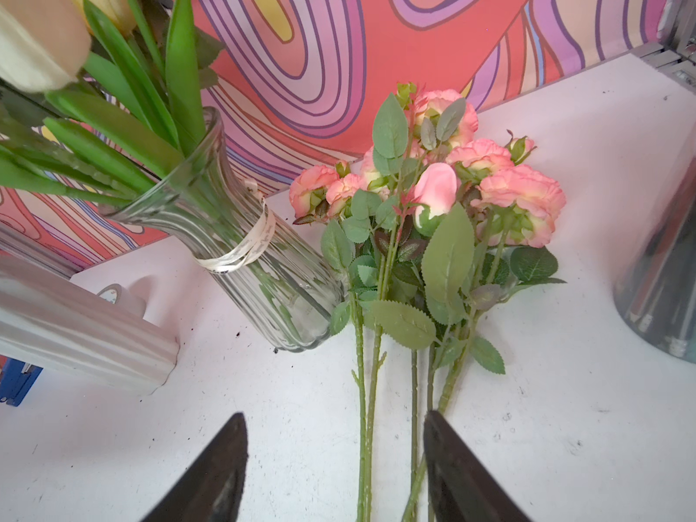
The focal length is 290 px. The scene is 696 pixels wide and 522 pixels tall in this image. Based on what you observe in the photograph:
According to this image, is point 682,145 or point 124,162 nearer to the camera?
point 124,162

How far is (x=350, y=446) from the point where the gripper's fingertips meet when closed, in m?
0.19

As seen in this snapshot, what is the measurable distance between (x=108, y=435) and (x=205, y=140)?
40.5 centimetres

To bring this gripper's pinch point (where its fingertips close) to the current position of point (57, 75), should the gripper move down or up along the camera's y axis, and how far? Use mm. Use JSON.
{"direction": "up", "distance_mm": 120}

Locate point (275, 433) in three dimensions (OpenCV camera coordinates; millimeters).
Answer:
(-72, 158, 285)

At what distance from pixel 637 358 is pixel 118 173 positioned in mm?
358

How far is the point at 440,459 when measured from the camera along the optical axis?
0.08m

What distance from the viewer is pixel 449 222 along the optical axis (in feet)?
0.74

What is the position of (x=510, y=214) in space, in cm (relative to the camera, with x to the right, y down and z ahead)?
(14.6, -3.9, 26.8)

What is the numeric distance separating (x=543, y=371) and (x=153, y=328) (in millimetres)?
437

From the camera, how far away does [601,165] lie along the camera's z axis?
0.31m

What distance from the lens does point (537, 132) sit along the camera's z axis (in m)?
0.37

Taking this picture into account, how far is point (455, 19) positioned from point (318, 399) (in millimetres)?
453

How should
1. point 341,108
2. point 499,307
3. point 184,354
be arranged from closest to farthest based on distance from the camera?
point 499,307 → point 184,354 → point 341,108

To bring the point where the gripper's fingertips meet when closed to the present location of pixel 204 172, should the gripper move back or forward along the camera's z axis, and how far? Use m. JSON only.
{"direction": "forward", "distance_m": 0.087}

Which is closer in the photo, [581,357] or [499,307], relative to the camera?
[581,357]

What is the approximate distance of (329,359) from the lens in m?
0.31

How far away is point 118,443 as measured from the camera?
1.158ft

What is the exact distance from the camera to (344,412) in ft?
0.89

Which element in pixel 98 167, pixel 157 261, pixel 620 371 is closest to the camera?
pixel 98 167

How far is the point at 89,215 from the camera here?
60.6 cm

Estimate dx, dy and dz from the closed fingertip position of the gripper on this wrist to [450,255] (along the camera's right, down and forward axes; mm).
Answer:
(82, -54, 135)

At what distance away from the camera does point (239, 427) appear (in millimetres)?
85

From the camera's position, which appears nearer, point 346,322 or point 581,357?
point 581,357

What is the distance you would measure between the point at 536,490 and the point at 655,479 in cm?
6.5

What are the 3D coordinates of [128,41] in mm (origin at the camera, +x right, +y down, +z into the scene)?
(-121, -112, 155)

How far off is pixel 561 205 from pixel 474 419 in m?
0.19
